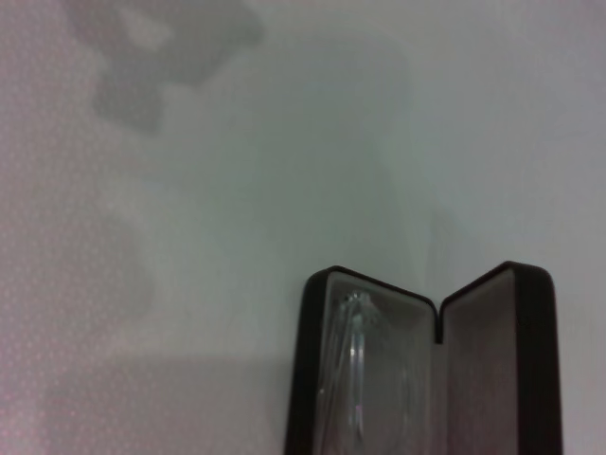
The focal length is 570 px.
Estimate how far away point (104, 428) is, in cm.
16.5
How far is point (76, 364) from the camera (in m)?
0.165
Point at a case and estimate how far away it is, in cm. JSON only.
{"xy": [401, 378], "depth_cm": 23.4}
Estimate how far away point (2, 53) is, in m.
0.174
